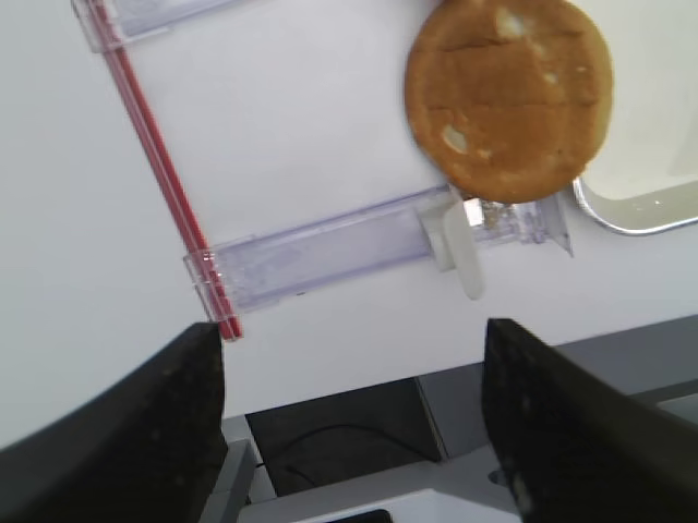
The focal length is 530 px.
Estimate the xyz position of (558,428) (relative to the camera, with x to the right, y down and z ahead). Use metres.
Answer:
(0.032, 0.030, 0.083)

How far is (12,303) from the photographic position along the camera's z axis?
0.293 m

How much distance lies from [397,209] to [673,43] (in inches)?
5.60

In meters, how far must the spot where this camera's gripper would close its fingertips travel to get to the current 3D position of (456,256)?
0.100

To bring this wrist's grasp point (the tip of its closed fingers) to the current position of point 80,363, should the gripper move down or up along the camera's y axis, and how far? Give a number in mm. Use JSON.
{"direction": "down", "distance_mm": 43}

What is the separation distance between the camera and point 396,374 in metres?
0.297

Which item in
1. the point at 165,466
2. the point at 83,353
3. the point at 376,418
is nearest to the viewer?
the point at 165,466

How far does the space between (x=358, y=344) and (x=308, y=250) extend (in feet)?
0.199

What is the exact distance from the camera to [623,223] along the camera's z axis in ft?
0.795

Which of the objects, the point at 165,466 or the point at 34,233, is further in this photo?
the point at 34,233

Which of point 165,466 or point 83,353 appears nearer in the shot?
point 165,466

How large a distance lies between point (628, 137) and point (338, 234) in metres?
0.145

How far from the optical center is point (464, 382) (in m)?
0.714

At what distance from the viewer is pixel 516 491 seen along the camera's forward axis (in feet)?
0.336

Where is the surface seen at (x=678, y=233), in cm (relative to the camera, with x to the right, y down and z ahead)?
(16.1, -0.1, 26.4)

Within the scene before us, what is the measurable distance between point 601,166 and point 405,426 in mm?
1033

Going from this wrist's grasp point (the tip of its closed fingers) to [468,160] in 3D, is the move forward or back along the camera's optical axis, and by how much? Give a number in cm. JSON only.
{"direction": "forward", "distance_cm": 11.1}

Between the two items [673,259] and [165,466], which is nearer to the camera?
[165,466]

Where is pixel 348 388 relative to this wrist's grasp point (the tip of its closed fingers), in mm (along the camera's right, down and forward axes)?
(-2, 57, 179)

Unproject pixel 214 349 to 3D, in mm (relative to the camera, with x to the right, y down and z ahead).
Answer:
(-28, 24, 112)

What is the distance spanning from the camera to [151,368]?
94 millimetres

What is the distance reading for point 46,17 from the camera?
246mm

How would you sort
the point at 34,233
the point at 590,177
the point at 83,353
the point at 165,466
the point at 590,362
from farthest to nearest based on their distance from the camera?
the point at 590,362
the point at 83,353
the point at 34,233
the point at 590,177
the point at 165,466

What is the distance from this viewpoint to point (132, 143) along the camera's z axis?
10.33 inches

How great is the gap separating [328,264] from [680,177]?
0.174 meters

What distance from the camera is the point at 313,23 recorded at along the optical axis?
0.242 m

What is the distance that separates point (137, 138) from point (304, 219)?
90 millimetres
